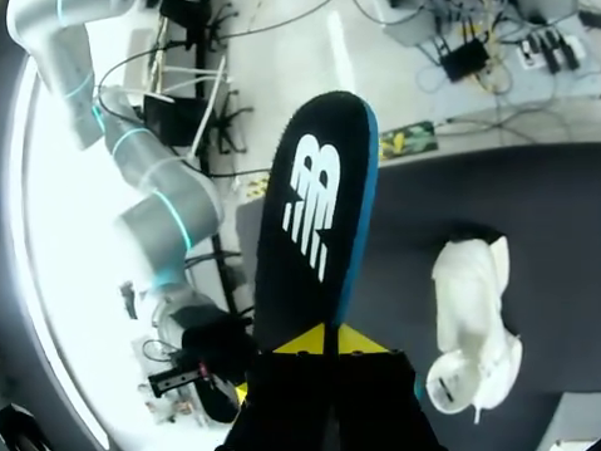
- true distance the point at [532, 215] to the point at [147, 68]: 361.5 centimetres.
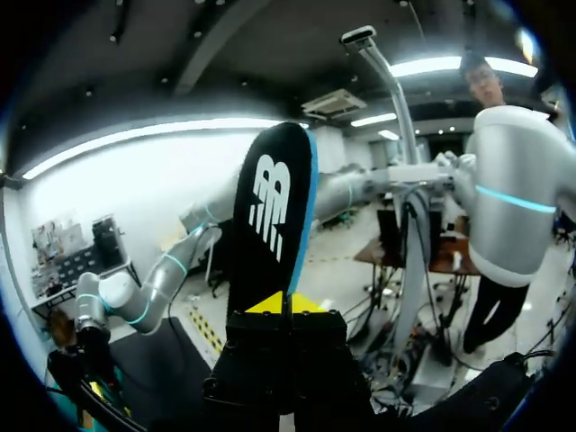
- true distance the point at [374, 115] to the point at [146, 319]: 498.6 centimetres.
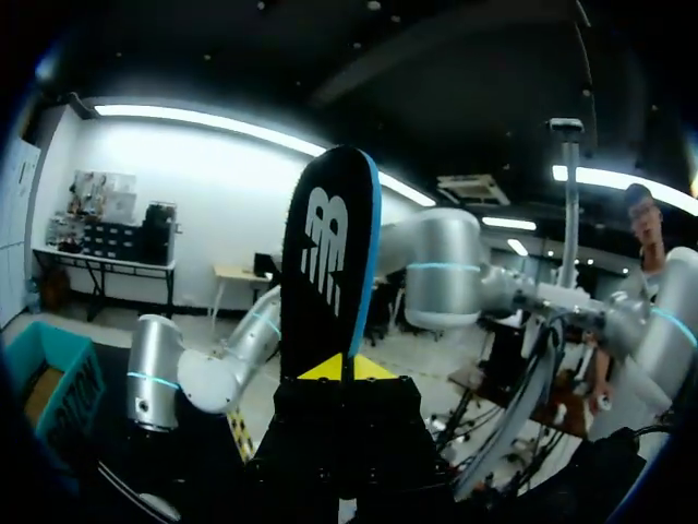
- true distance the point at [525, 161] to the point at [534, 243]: 292.6 centimetres.
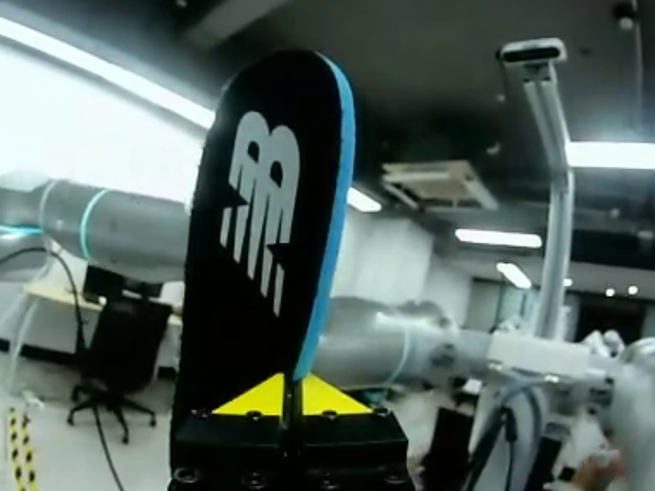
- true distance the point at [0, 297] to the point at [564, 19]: 452.5 centimetres.
